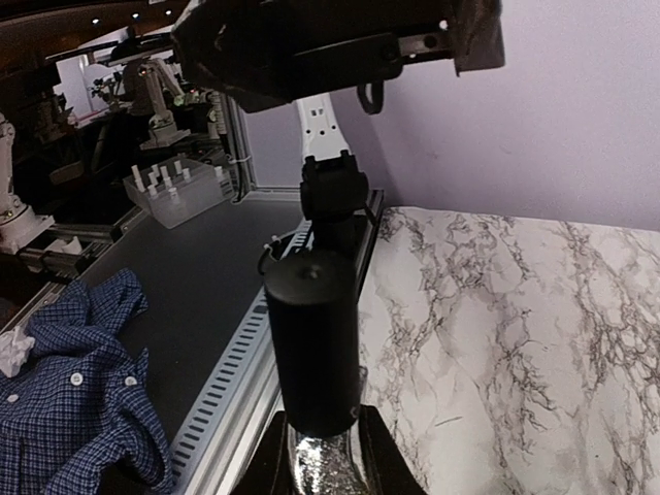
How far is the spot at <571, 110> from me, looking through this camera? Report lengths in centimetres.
about 50.2 centimetres

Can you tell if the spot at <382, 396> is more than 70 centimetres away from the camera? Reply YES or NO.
NO

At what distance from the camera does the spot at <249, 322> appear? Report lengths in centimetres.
about 43.7 centimetres

